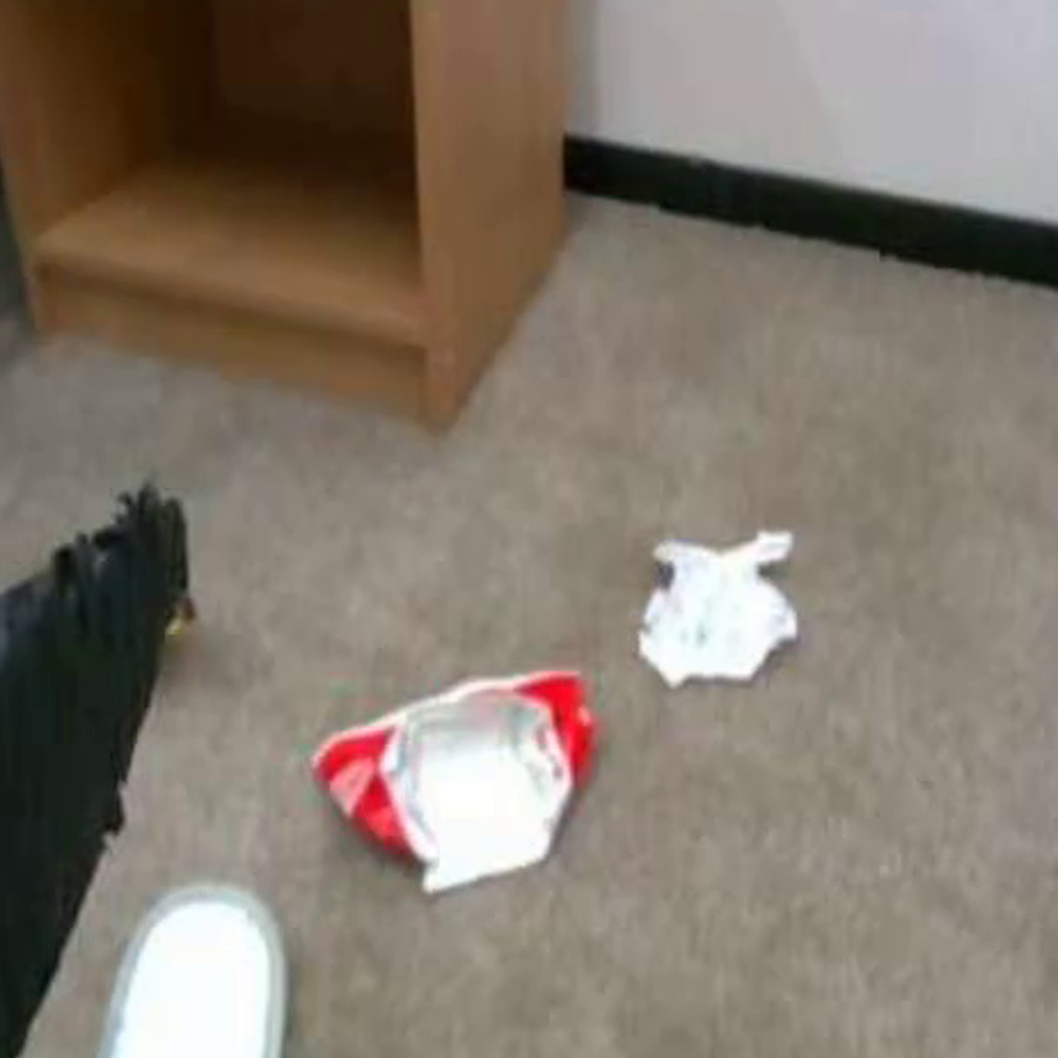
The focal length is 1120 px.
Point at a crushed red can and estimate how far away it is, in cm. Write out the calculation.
Pixel: (461, 779)
Edge pixels: (359, 829), (591, 737)
Size in the image = √((591 − 359)² + (829 − 737)²) = 250 px
True size ≈ 13.5 cm
Depth = focal length × true size ÷ size in the image = 1120 × 13.5 ÷ 250 = 60.5 cm
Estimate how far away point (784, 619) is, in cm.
71.4
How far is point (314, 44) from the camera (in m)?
1.108
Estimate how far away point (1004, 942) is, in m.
0.570
